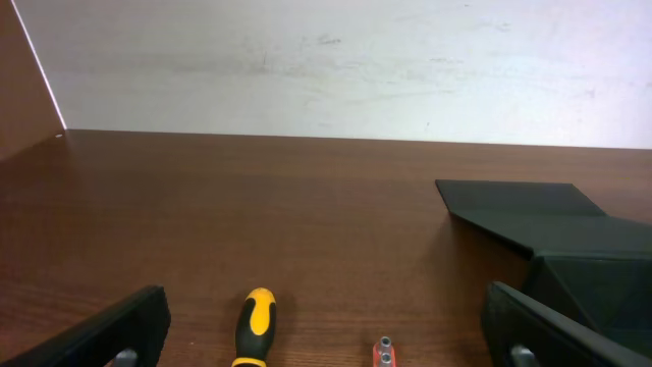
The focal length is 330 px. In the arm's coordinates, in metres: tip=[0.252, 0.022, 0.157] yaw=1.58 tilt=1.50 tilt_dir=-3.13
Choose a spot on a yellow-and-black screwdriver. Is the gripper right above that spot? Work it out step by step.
Yellow-and-black screwdriver: at (257, 321)
Spot straight below the gripper: below the image
Error right in the image ≈ -0.049 m
Error up in the image ≈ 0.096 m
Image right, in the arm's axes = (cos(yaw), sin(yaw)) = (cos(1.58), sin(1.58)) = (-0.009, 1.000)
Image up, in the arm's axes = (-sin(yaw), cos(yaw)) = (-1.000, -0.009)
Move = error right × image right + error up × image up = -0.049 × (-0.009, 1.000) + 0.096 × (-1.000, -0.009) = (-0.096, -0.050) m
Goal = tip + move = (0.252, 0.022) + (-0.096, -0.050) = (0.156, -0.028) m
Distance to move = √((-0.096)² + (-0.050)²) = 0.108 m
Lined up (within 0.02 m)? 0.108 ≥ 0.02, so no
